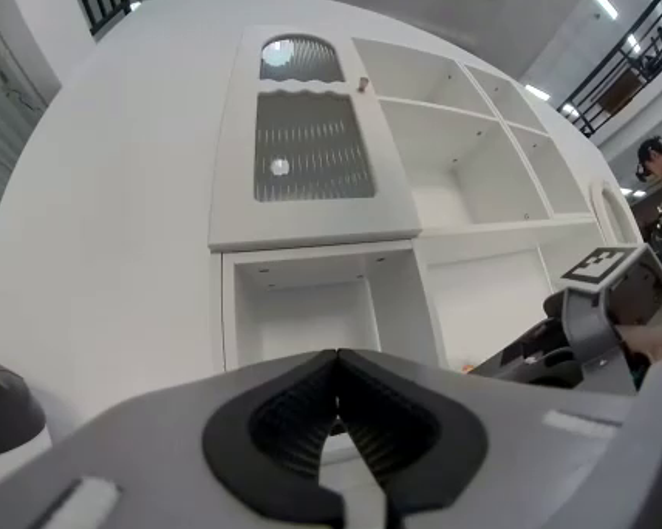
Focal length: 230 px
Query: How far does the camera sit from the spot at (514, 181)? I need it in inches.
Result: 19.4 inches
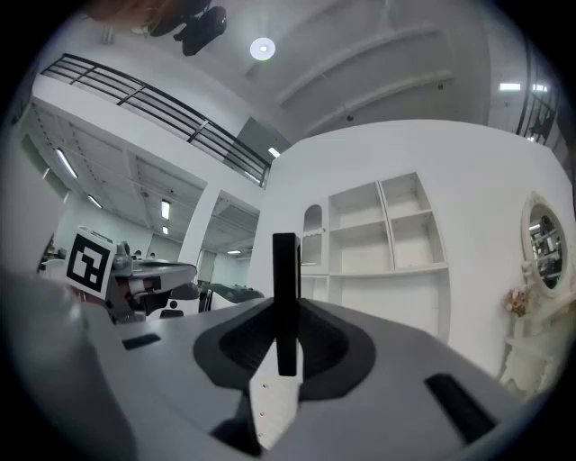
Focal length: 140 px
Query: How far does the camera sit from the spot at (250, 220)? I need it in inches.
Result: 117.5 inches
